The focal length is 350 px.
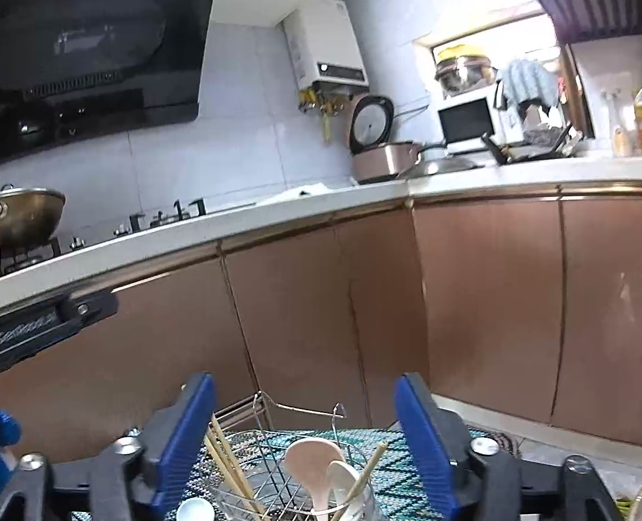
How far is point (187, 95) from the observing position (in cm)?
104.0

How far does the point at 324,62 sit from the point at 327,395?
52.11 inches

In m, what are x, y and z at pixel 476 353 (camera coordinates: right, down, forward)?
(0.469, 0.270, 0.938)

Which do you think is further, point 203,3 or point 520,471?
point 203,3

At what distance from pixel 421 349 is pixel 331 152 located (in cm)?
96.4

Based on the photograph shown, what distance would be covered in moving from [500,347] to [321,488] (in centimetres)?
81.1

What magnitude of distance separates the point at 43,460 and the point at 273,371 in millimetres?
686

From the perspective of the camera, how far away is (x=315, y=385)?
2.595 ft

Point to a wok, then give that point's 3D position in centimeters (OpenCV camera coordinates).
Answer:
(9, 223), at (-64.4, -9.5, 50.4)

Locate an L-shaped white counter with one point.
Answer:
(240, 226)

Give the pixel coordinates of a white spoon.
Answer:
(345, 484)

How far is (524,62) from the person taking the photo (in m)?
0.875

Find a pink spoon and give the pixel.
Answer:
(311, 462)

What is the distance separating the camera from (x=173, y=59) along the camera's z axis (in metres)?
0.903

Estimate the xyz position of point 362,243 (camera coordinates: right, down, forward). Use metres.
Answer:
(0.106, -0.045, 0.881)

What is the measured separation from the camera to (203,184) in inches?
47.00

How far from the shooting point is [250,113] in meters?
1.304

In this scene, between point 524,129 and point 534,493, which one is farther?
point 524,129

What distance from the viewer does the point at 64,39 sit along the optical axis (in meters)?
0.581

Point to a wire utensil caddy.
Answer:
[297, 518]

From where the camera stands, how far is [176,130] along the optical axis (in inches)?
44.17

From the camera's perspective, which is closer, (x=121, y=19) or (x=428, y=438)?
(x=428, y=438)
